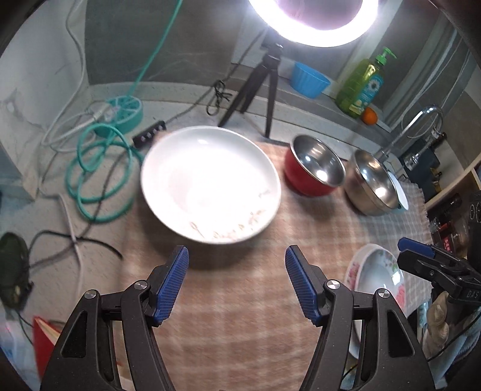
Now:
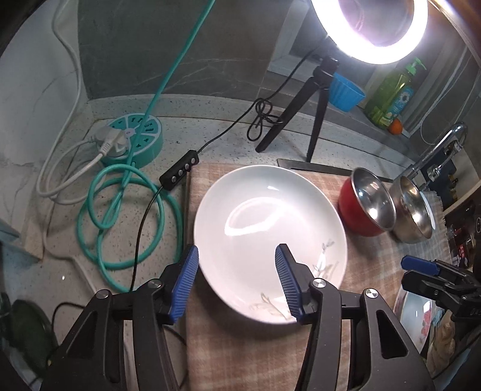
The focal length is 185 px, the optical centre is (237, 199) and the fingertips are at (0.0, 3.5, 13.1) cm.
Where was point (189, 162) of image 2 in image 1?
[156, 128]
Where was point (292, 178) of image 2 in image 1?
[234, 138]
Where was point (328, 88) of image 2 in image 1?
[278, 71]
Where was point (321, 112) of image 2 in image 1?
[273, 93]
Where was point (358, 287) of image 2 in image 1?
[302, 242]
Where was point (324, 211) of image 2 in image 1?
[261, 166]
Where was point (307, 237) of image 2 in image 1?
[243, 185]
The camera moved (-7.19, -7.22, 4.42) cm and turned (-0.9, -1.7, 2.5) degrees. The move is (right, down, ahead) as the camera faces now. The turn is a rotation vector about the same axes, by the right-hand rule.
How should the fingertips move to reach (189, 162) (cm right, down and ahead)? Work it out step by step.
Same point in image 1: (156, 128)
Lens distortion: too large to triangulate
Estimated depth ≈ 24.6 cm
Right of the camera ≈ -6.6 cm
Down from the camera ≈ -5.1 cm
From the fingertips = (right, down, depth) - fingertips = (-6.6, -5.1, 24.6) - (0.0, 3.5, 13.1) = (-6.6, -8.6, 11.5) cm
If I closed now, would that point be between the fingertips? no
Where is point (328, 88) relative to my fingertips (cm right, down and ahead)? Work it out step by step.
Same point in image 1: (278, 71)
Lens distortion: too large to triangulate
Estimated depth ≈ 22.1 cm
Right of the camera ≈ 14.0 cm
Down from the camera ≈ -17.0 cm
From the fingertips = (right, down, depth) - fingertips = (14.0, -17.0, 22.1) - (0.0, 3.5, 13.1) = (14.0, -20.5, 9.0) cm
If I closed now, would that point be between the fingertips? no
